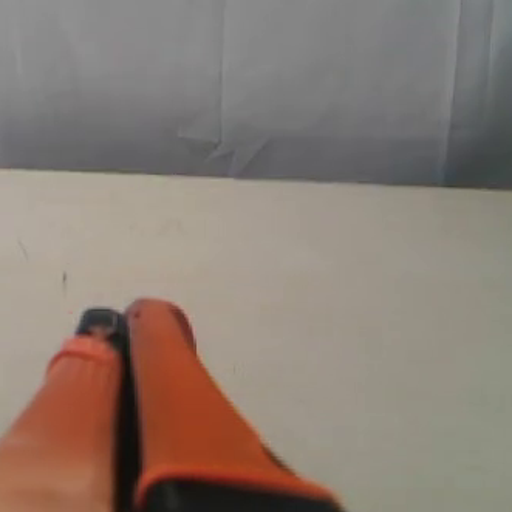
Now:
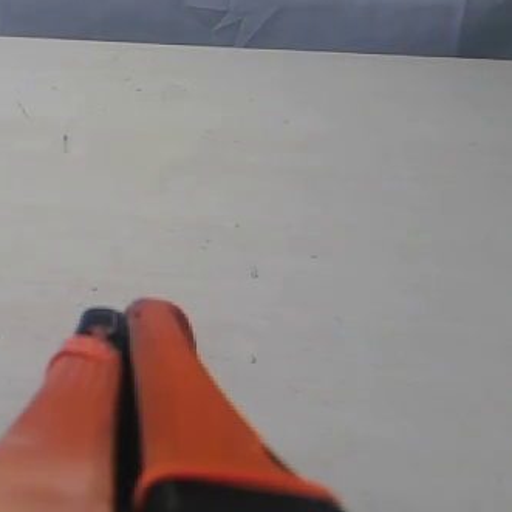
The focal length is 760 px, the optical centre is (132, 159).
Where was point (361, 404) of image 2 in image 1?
out of view
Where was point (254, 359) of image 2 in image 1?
out of view
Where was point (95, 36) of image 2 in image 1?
[92, 167]
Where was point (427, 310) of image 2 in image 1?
[427, 461]
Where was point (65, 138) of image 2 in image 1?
[65, 277]
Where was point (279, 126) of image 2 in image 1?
[273, 262]
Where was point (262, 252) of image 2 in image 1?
[261, 399]
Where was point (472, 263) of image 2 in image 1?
[469, 409]
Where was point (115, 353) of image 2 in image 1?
on the gripper
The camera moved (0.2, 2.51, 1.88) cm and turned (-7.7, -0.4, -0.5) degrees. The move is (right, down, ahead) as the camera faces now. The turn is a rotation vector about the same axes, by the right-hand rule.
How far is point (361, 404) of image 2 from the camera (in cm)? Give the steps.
Match in image 1: out of view, so can't triangulate
Depth by eye: about 34.7 cm
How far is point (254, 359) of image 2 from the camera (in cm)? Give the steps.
Match in image 1: out of view, so can't triangulate
Depth by eye: about 36.7 cm
